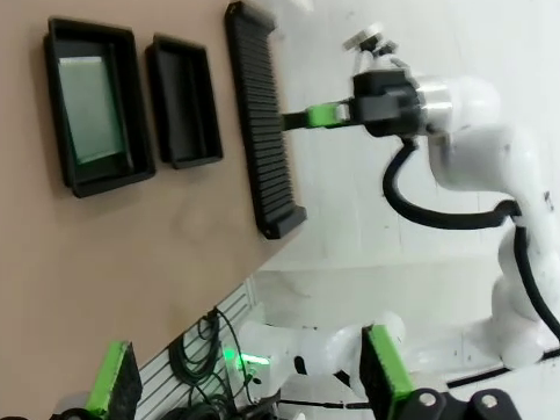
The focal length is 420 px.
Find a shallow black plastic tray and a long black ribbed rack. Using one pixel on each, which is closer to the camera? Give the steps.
Shallow black plastic tray: pixel (74, 41), depth ≈ 41.7 cm
Long black ribbed rack: pixel (278, 215), depth ≈ 87.0 cm
Compare the depths: 41.7 < 87.0
Answer: shallow black plastic tray
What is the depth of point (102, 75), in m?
0.461
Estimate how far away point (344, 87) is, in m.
1.879
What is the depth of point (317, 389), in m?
2.142
